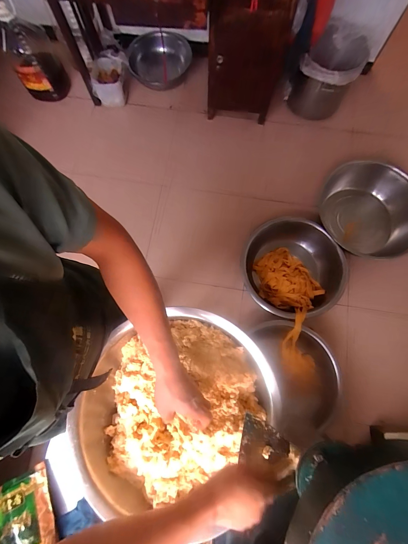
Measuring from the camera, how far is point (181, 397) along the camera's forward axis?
0.434 m

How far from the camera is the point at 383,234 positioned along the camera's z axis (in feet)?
5.153

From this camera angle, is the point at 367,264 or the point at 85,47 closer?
the point at 367,264

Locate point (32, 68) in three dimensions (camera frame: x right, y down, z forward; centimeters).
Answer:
(-113.9, -135.4, 171.6)

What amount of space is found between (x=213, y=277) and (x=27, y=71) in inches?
73.26

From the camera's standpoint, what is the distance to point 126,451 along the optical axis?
0.598 meters

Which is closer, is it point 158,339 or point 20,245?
point 20,245

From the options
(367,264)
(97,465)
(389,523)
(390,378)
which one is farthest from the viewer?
(367,264)

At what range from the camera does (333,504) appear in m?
0.269

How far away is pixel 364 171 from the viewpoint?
4.712ft

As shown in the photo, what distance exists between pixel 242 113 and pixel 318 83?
18.07 inches

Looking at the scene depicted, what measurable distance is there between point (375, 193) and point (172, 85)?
58.97 inches

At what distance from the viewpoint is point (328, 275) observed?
1407 mm

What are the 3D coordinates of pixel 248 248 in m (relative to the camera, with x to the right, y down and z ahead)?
(0.259, -0.140, 1.514)

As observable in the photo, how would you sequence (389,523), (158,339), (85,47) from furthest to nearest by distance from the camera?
(85,47)
(158,339)
(389,523)

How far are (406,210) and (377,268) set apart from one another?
34.8 centimetres

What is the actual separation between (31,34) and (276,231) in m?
2.080

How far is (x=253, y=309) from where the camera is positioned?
133.0cm

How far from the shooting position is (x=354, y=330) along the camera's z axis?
1.400m

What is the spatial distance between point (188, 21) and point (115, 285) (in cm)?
133.1

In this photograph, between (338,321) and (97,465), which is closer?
(97,465)

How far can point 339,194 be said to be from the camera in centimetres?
156.8

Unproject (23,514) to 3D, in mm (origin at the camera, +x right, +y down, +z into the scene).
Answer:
(-529, 711, 758)
